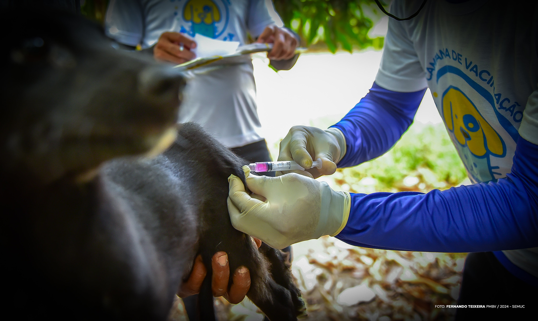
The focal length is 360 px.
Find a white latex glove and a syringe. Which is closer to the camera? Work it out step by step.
White latex glove: at (286, 208), depth ≈ 49.5 cm
Syringe: at (281, 166), depth ≈ 58.5 cm
Compare the depths: 49.5 < 58.5
Closer: white latex glove
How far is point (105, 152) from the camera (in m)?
0.370
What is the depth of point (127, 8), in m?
0.748
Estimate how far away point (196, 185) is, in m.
0.571
